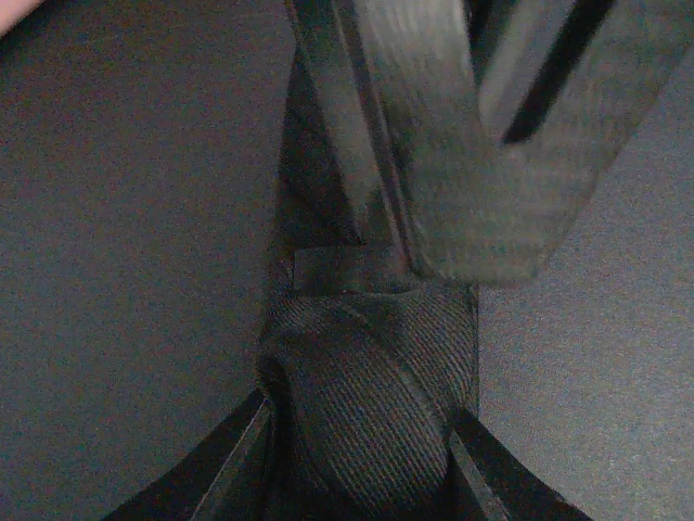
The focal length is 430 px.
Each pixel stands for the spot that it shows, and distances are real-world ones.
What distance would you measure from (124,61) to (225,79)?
0.164 ft

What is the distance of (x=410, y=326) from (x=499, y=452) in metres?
0.024

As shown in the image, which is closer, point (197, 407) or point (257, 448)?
point (257, 448)

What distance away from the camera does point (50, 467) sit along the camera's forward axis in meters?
0.107

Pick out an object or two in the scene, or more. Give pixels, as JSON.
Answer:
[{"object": "dark ribbed tie", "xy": [363, 407]}]

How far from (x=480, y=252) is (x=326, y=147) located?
3.95 inches

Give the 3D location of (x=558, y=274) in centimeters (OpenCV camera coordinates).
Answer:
(5.6, 0.3, 11.3)

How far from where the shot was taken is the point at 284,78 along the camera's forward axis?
0.161 metres

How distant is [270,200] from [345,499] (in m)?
0.094

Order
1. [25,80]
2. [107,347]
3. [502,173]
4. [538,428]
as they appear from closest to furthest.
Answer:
[502,173]
[538,428]
[107,347]
[25,80]

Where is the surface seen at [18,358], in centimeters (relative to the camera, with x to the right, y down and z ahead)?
(-9.5, 2.7, 12.1)

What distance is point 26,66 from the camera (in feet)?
0.600

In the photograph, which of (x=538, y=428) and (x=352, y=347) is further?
(x=538, y=428)

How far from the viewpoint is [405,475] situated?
0.206 ft

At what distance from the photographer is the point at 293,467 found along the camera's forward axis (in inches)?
2.66

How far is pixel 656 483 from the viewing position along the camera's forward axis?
0.295 ft

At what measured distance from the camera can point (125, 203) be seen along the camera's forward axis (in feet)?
0.467

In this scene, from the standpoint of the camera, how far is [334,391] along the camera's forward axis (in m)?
0.069
